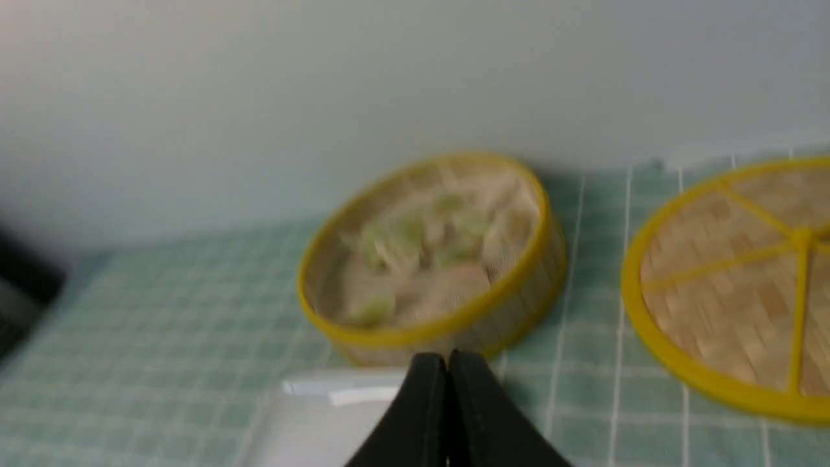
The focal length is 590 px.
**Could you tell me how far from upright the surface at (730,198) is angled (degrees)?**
79°

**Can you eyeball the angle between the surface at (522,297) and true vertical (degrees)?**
1°

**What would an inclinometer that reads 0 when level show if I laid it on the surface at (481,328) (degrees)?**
87°

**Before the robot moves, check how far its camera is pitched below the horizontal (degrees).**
36°

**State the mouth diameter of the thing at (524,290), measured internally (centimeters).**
24.3 cm

